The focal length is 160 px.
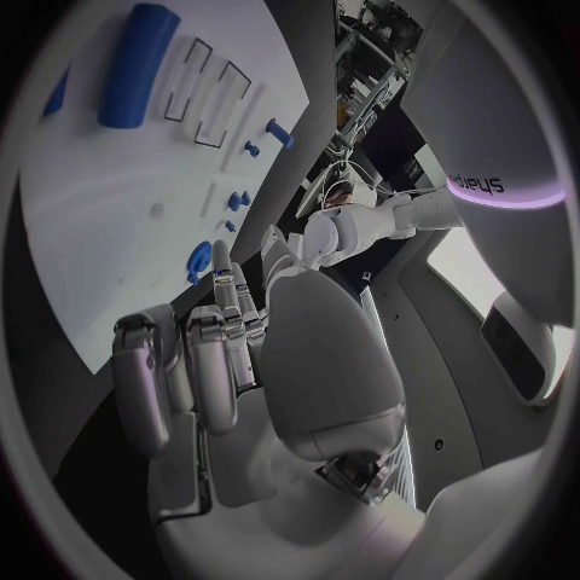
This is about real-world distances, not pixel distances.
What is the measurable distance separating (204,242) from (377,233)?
0.400 meters

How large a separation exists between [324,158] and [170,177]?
187.2 cm

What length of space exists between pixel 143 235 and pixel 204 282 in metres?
0.293

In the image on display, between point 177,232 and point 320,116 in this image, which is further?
point 320,116

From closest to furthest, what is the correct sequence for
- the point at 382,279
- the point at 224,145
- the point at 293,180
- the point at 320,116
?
the point at 224,145
the point at 320,116
the point at 293,180
the point at 382,279

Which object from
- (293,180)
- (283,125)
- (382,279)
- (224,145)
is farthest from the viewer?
(382,279)

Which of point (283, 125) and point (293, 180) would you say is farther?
point (293, 180)

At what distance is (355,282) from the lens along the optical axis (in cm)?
314.5

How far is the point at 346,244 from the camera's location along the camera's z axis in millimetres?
353

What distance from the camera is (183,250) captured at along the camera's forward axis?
0.747ft

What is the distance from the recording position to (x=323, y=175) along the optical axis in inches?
59.36

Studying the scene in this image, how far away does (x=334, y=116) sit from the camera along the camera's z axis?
1.377 ft

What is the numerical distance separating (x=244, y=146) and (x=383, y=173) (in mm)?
1470

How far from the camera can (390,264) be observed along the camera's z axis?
267.7 centimetres

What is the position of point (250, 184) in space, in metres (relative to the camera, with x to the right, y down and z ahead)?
(-0.070, -0.168, 0.295)

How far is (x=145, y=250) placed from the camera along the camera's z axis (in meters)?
0.144

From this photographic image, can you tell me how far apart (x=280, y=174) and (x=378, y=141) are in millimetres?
1213

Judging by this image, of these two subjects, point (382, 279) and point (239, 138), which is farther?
point (382, 279)

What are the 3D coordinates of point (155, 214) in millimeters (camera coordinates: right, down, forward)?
(-139, -64, 132)

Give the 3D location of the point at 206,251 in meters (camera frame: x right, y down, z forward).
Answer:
(-0.151, -0.057, 0.283)

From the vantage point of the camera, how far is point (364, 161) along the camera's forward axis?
1.169m

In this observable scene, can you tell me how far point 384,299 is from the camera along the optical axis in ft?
8.063

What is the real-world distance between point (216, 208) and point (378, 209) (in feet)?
1.290
